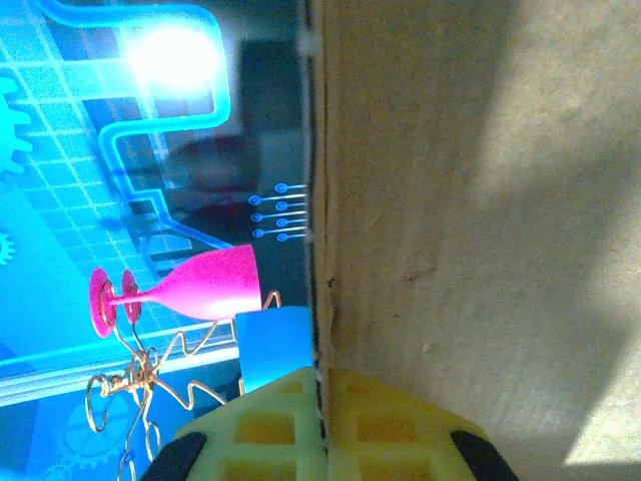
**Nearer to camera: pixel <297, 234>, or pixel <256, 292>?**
Measured from the camera, the closer of pixel <297, 234> and pixel <256, 292> is pixel <256, 292>.

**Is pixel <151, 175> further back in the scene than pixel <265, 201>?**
No.

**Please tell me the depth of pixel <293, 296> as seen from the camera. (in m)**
The depth of pixel <293, 296> is 0.799 m.

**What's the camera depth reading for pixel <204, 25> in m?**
The estimated depth of pixel <204, 25> from the camera is 0.375 m.

